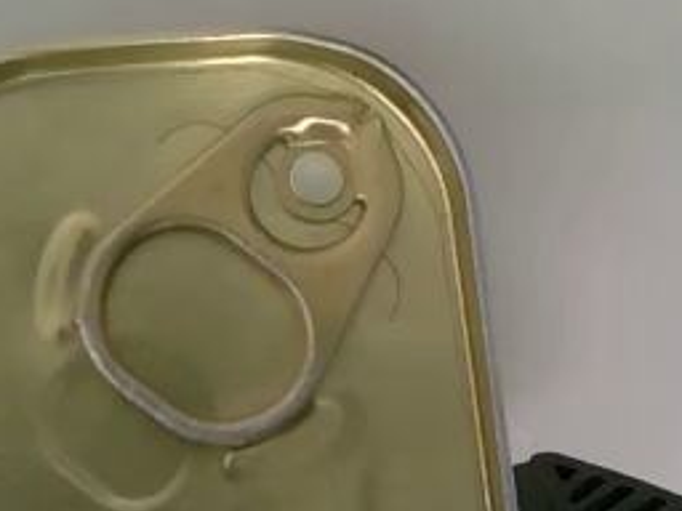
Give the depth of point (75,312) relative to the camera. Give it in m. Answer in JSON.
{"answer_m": 0.092}
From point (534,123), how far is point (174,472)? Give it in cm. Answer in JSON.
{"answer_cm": 8.7}
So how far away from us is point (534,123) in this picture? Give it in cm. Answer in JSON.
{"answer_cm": 15.6}
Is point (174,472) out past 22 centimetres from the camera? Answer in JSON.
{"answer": false}
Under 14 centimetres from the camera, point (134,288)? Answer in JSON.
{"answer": true}
